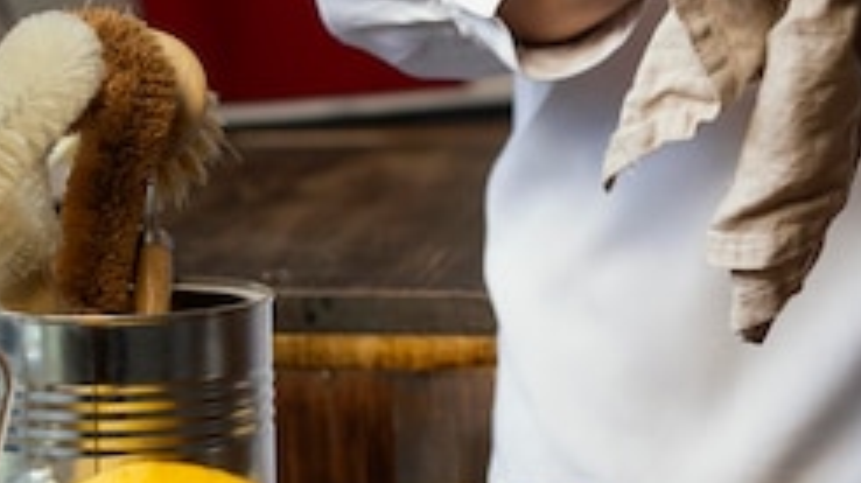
the small brush @ (131, 162) measured width	0.04 meters
viewer distance to the scrub brush @ (68, 162)	1.63 meters
depth reading for the small brush @ (131, 162)	1.60 meters
